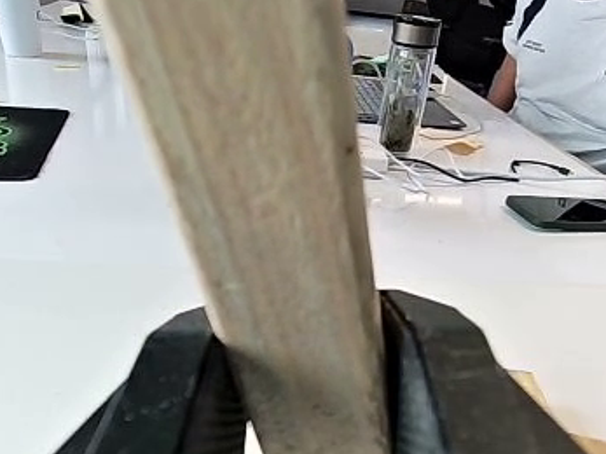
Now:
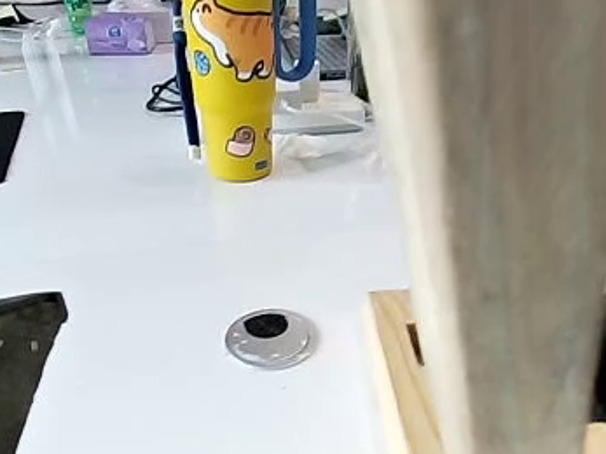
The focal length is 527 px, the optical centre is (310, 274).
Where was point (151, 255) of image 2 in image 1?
[155, 273]
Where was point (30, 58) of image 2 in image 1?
[86, 59]
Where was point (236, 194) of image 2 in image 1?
hidden
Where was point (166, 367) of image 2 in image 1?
hidden
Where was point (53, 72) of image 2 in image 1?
[104, 76]
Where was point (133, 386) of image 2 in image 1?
hidden
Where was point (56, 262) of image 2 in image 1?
[66, 266]
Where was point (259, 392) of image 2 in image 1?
hidden
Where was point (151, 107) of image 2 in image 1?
hidden
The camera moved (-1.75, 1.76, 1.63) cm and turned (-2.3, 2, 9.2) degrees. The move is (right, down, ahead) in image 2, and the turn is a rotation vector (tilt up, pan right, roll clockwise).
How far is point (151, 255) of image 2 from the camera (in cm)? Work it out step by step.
Match in image 1: (155, 273)
Lens distortion: small
Corrected for the turn = (155, 273) rotated by (2.3, -2, -9.2) degrees = (135, 278)
Parallax in y = 278 − 255 = 23 px
Pixels from centre = 278 − 274 = 4 px
Depth = (focal length × move down − pixels from centre × move ahead) ÷ parallax = (527 × 1.76 − 4 × 1.63) ÷ 23 = (927.52 − 6.52) ÷ 23 = 921 ÷ 23 = 40.0 cm
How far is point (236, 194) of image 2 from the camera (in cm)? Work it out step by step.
Match in image 1: hidden, so can't triangulate
Estimated depth ≈ 49.5 cm
